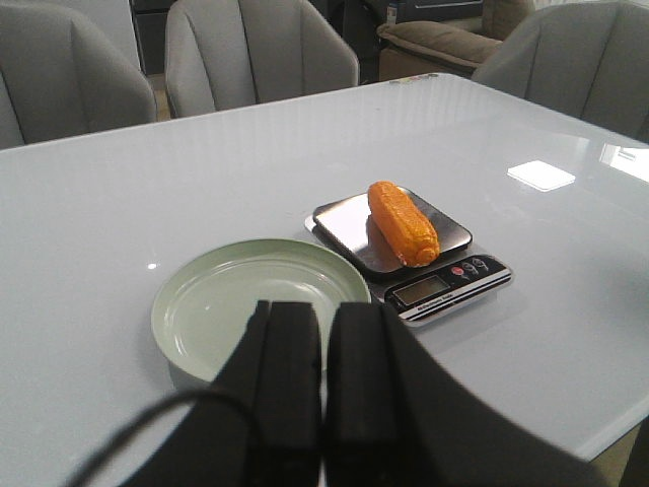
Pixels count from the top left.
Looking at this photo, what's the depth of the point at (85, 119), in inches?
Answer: Roughly 42 in
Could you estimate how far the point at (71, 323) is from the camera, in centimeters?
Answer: Roughly 48 cm
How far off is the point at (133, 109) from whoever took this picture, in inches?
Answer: Roughly 41 in
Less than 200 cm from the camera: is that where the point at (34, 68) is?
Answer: Yes
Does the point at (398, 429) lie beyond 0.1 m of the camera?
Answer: No
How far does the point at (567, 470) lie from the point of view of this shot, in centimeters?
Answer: Roughly 6 cm
